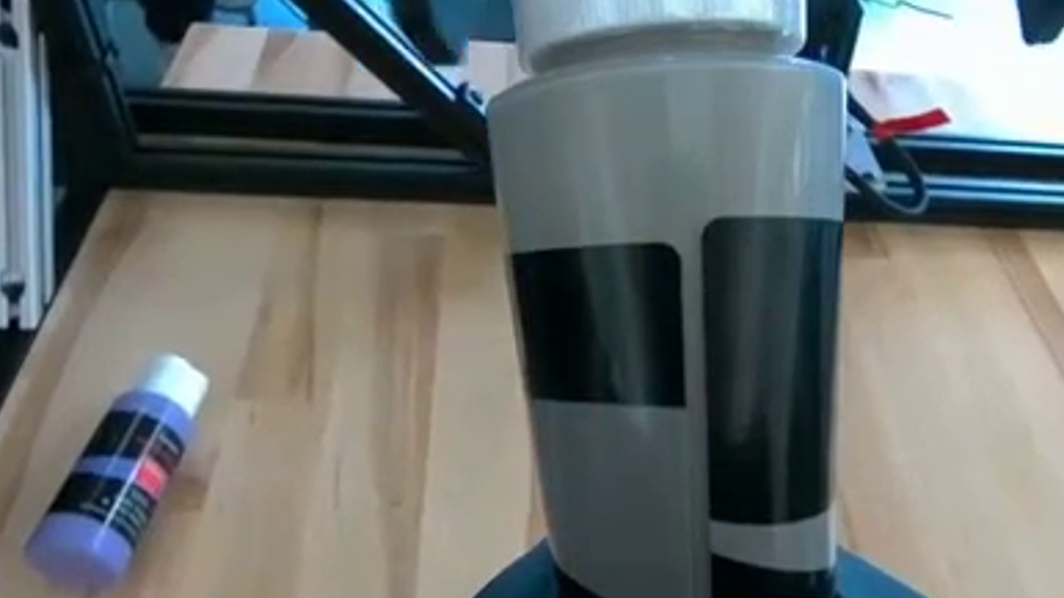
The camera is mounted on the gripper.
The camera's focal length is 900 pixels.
How far away does the paint bottle at (81, 547) sit from the point where this was shot (cm)?

32.1

Tell me if the paint bottle at (81, 547) is wider than 2cm. Yes or no?

Yes.

how big is the paint bottle at (81, 547) lengthwise
Measure in cm.

10.2

